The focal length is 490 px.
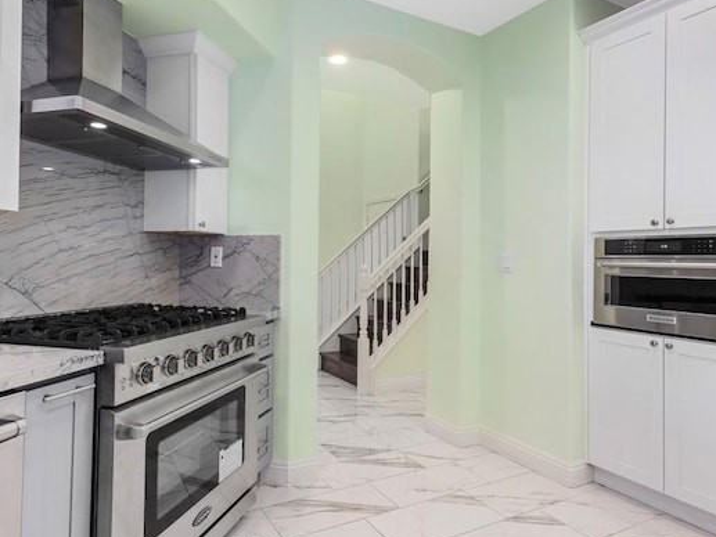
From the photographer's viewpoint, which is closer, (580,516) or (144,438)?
(144,438)

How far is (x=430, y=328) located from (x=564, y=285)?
44.5 inches

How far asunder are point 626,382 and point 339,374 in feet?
10.1

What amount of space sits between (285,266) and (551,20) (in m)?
2.11

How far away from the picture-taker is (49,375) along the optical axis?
131 centimetres

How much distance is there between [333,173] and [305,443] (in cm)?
464

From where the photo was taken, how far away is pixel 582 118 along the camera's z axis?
2.83m

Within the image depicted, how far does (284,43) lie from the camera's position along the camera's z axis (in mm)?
2699

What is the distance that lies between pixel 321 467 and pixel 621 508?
5.23 ft

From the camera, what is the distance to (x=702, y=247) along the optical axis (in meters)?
2.30

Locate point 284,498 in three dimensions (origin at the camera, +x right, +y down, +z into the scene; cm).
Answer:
(-38, 119, 254)

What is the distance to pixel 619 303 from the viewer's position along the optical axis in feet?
8.81

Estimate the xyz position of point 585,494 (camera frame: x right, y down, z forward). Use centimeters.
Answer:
(121, 121, 270)

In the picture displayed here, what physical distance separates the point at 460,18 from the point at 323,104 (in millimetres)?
3850

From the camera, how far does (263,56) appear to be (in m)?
2.70

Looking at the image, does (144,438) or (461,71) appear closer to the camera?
(144,438)

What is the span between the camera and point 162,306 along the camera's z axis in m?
2.52

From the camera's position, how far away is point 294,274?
8.89ft

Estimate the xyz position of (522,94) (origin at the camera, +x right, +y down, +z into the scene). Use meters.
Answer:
(1.02, -1.09, 3.10)

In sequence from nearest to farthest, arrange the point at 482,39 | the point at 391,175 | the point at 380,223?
the point at 482,39 < the point at 380,223 < the point at 391,175

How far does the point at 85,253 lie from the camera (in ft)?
7.49

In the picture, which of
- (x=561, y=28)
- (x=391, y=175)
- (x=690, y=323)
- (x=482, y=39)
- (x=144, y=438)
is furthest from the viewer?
(x=391, y=175)
